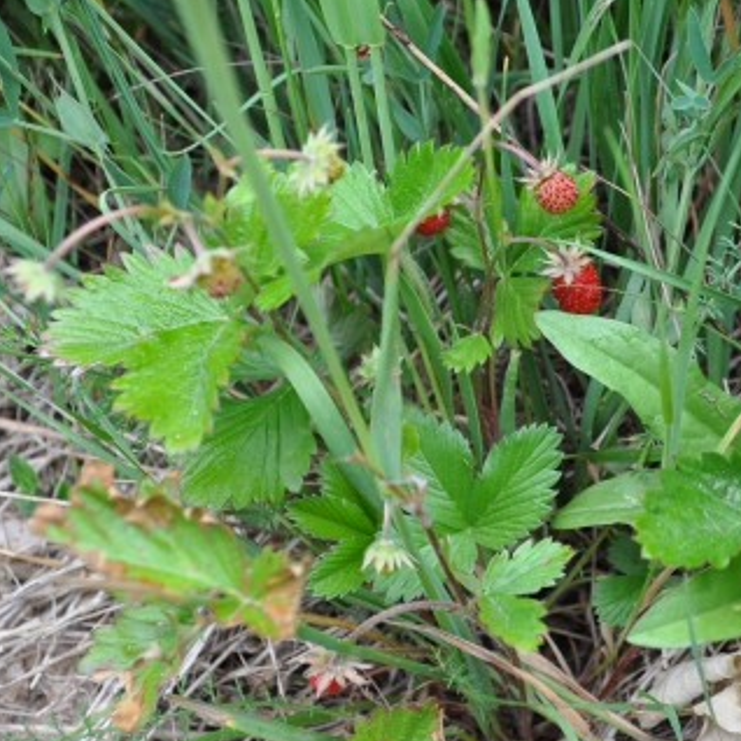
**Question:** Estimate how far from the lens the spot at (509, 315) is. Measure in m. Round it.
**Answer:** 0.40

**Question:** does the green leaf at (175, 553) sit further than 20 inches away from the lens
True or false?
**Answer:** False

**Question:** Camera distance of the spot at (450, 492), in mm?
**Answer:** 402

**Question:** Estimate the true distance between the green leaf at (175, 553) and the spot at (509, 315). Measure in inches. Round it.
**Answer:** 4

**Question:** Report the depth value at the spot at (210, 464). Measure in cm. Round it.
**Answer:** 39

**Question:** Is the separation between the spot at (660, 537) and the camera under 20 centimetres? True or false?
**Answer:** False

